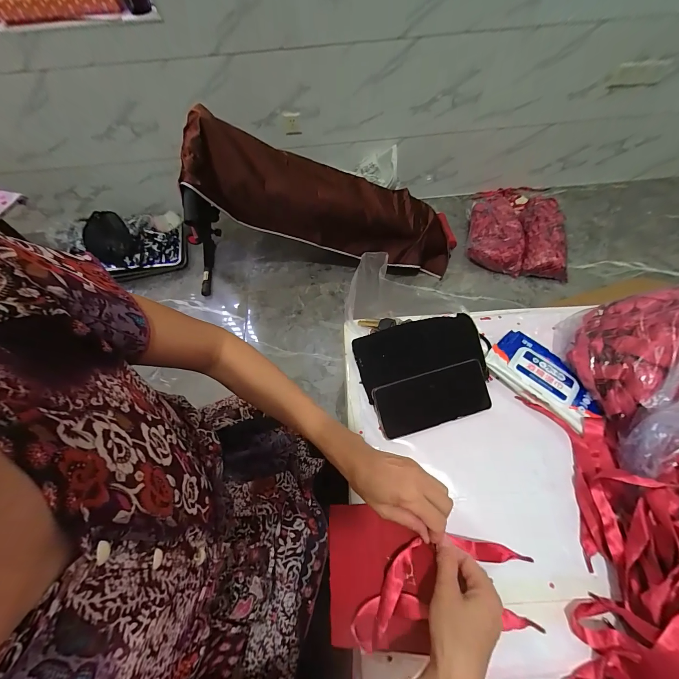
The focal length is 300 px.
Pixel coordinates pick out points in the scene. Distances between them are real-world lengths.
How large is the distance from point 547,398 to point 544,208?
1.445m

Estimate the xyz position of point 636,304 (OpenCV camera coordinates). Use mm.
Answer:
(416, -49, 427)

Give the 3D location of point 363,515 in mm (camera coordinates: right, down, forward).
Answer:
(32, 230, 398)

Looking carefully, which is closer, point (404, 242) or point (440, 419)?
point (440, 419)

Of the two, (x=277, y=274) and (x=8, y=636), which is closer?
(x=8, y=636)

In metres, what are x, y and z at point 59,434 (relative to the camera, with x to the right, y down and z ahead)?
(-0.166, 0.056, 0.181)

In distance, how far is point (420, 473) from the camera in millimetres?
341

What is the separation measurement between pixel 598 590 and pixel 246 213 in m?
1.330

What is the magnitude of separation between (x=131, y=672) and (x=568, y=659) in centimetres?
42.1

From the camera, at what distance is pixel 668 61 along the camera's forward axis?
1.267 meters

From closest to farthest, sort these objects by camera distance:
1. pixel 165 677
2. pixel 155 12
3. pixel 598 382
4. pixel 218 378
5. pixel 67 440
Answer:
pixel 67 440 → pixel 165 677 → pixel 218 378 → pixel 598 382 → pixel 155 12

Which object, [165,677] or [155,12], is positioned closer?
[165,677]

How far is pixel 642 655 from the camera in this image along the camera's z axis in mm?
295

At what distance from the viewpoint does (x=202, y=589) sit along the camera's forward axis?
0.914 ft

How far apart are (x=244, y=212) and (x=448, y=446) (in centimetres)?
112.6

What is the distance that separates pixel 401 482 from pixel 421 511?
33 millimetres

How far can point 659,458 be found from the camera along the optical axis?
13.45 inches

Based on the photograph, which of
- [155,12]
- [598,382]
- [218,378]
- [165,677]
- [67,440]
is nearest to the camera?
[67,440]

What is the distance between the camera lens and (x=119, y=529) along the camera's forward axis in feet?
0.659

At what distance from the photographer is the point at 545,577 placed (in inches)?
14.14

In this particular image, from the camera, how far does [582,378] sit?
0.450 meters

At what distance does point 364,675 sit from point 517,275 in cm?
159.4

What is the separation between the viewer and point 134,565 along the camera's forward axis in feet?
0.683
